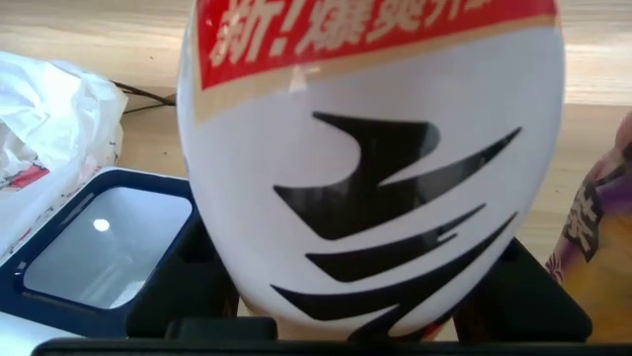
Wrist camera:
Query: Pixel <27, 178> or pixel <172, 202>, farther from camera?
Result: pixel <27, 178>
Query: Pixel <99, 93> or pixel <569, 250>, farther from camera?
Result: pixel <99, 93>
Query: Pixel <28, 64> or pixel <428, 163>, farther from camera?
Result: pixel <28, 64>
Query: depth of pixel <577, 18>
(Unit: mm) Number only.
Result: 338
